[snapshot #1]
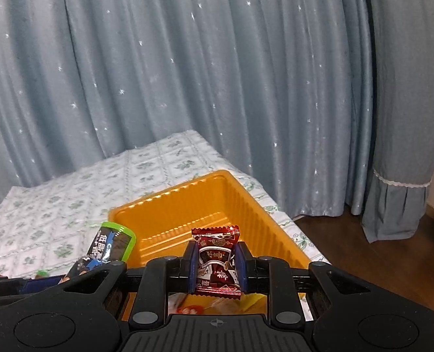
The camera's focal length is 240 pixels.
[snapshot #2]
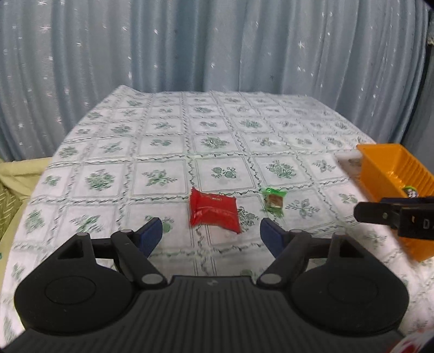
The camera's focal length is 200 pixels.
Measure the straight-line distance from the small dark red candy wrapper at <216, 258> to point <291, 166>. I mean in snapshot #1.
1.136 m or so.
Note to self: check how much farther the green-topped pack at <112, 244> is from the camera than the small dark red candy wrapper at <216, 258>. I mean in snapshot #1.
My estimate is 0.049 m.
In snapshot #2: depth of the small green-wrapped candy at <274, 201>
Maybe 0.262 m.
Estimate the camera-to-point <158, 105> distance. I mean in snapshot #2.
0.533 m from the camera.
